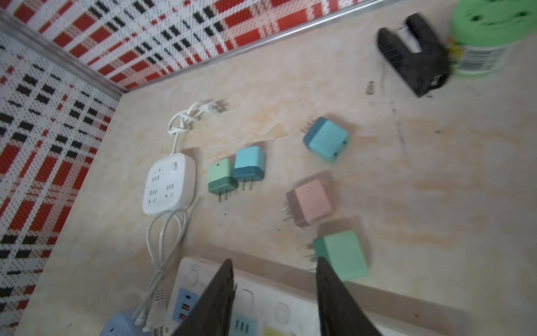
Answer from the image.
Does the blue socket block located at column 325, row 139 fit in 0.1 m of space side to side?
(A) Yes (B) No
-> A
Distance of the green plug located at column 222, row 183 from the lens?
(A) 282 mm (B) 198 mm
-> A
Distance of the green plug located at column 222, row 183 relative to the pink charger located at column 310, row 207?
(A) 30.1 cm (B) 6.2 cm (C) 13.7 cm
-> C
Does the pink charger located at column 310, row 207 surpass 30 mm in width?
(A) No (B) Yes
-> B
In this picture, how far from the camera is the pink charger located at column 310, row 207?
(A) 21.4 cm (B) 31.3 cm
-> A
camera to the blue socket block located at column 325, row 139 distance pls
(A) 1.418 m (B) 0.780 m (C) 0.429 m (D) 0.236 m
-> D
